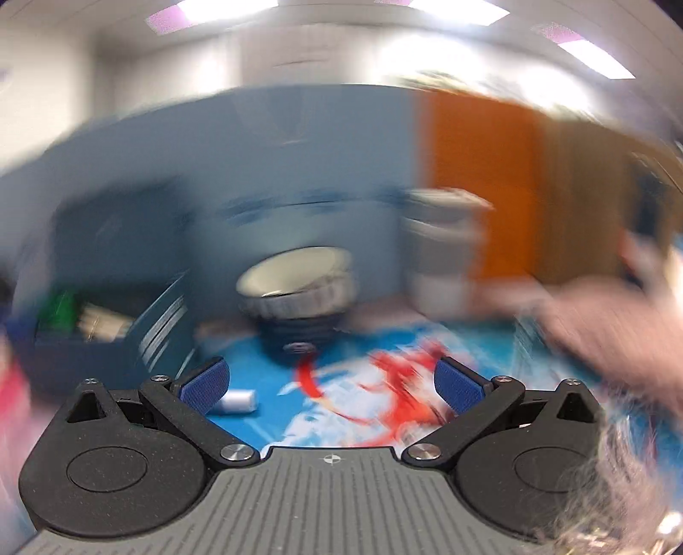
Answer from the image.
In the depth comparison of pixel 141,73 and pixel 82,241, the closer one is pixel 82,241.
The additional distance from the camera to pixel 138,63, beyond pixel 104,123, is 262.2 cm.
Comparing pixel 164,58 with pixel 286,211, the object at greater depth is pixel 164,58.
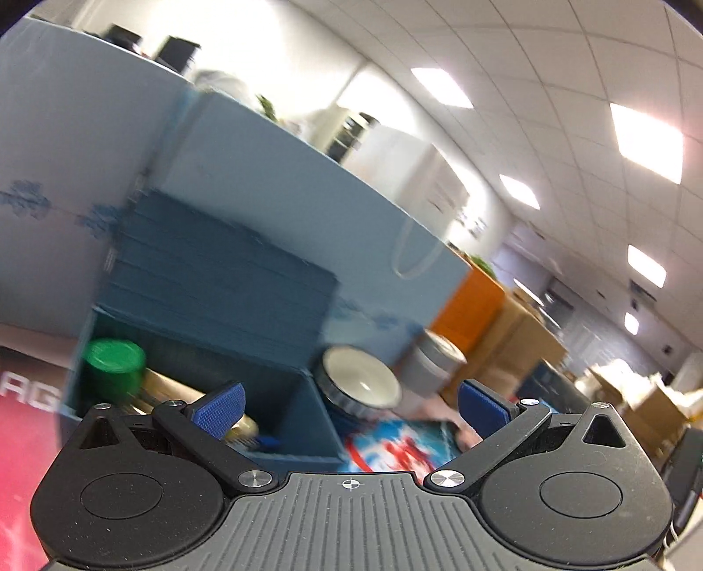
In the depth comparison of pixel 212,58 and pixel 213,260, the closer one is pixel 213,260.
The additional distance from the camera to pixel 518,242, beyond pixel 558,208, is 200.2 cm.
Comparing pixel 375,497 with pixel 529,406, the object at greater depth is pixel 529,406.
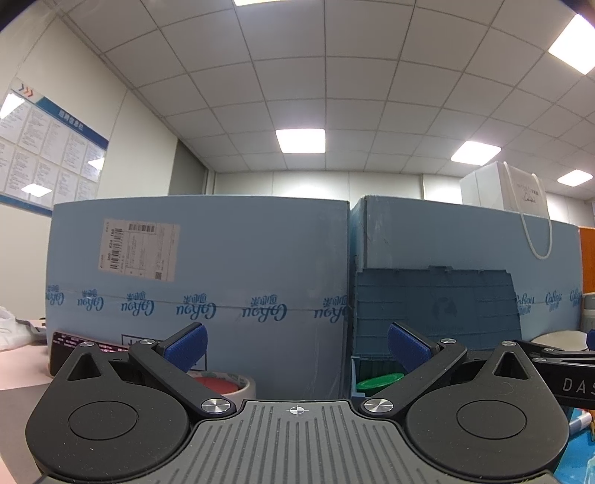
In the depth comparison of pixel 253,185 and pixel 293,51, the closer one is pixel 293,51.
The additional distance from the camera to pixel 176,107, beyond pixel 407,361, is 231.5 cm.
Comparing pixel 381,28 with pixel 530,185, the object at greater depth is pixel 381,28.
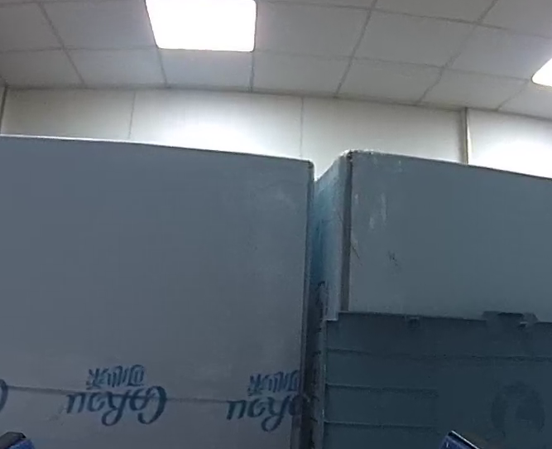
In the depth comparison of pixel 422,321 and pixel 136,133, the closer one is pixel 422,321.
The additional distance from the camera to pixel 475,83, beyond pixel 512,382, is 356.5 cm.
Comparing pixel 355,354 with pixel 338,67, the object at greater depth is pixel 338,67.
